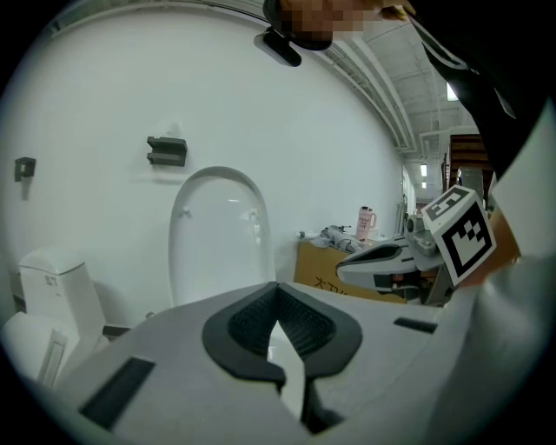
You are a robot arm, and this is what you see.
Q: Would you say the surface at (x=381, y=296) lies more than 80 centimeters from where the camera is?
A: nope
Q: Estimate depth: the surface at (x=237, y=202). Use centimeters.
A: 48.2 centimeters, roughly.
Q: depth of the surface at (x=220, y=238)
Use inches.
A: Estimated at 17.5 inches.
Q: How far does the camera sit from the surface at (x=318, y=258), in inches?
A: It's 28.8 inches away.
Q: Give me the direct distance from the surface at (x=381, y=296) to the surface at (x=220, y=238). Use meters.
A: It's about 0.673 meters.
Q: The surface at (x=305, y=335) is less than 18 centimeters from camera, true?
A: yep
